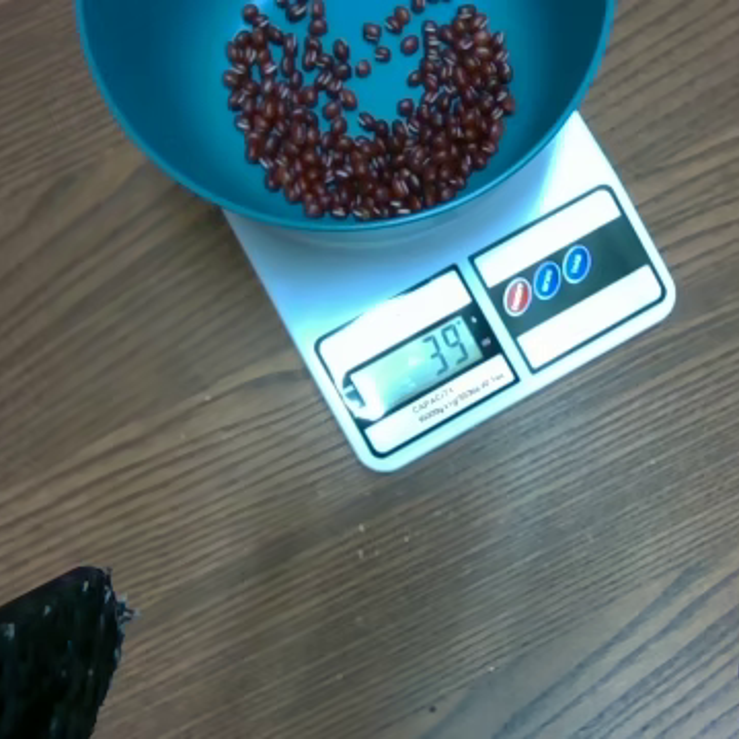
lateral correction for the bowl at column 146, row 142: Left.
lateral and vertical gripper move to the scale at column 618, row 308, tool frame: Right: 2.9 inches and down: 1.1 inches.
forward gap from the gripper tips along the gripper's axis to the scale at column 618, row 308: 7.6 inches.
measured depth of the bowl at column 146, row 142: 7.7 inches.
